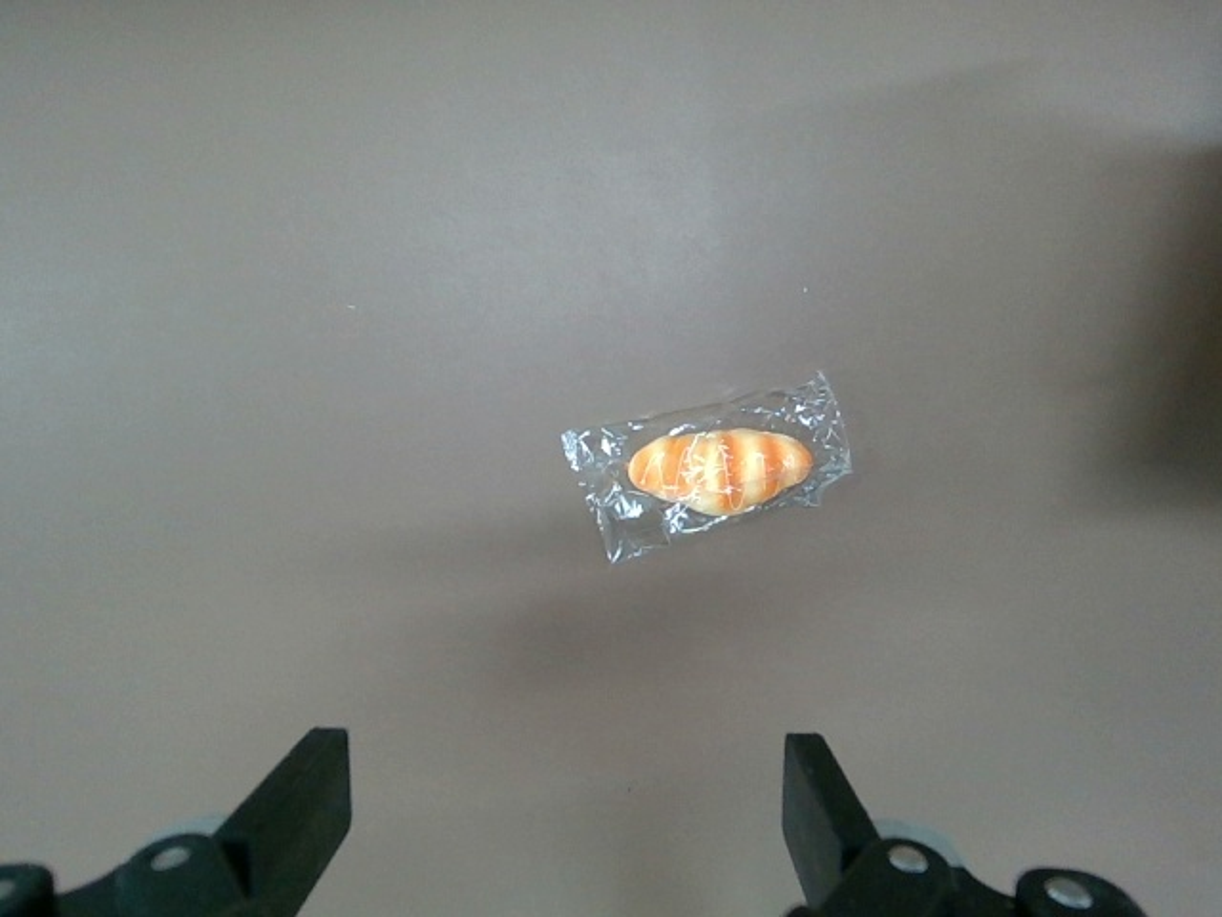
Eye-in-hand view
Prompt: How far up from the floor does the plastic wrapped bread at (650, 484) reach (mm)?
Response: I'd say 29 millimetres.

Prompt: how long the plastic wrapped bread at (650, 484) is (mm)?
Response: Around 199 millimetres, longest side.

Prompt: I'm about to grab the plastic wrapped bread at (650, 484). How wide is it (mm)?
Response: 87 millimetres or so.

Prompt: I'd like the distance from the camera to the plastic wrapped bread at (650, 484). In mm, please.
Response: 556 millimetres.

